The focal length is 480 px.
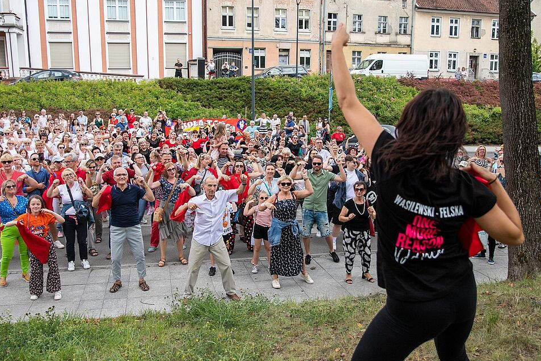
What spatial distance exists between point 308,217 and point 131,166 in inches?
159

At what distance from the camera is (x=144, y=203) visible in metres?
10.3

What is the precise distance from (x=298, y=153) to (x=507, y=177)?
1041 centimetres

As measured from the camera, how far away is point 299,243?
804 centimetres

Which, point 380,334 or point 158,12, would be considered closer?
point 380,334

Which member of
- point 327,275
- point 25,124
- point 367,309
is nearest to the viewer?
point 367,309

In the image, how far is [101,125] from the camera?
1946 centimetres

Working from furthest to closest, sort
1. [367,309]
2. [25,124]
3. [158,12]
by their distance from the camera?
[158,12]
[25,124]
[367,309]

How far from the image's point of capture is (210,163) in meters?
9.35

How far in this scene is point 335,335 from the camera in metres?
4.74

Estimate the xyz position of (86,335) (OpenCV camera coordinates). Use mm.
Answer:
(-1922, 1623, 4944)

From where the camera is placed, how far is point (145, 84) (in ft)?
97.4

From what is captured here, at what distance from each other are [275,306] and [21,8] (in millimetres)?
39321

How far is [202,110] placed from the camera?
90.4ft

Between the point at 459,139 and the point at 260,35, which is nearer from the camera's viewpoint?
the point at 459,139

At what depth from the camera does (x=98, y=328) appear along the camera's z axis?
513 cm

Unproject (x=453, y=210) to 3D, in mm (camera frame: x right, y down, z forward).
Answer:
(814, 134, 2140)

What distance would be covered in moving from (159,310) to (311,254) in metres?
4.02

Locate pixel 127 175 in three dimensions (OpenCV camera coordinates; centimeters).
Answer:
(-231, -7, 762)

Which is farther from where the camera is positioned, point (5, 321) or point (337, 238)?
point (337, 238)

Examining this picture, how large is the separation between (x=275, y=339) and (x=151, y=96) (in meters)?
25.4

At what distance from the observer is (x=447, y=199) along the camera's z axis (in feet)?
6.98

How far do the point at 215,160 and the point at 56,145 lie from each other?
624 cm
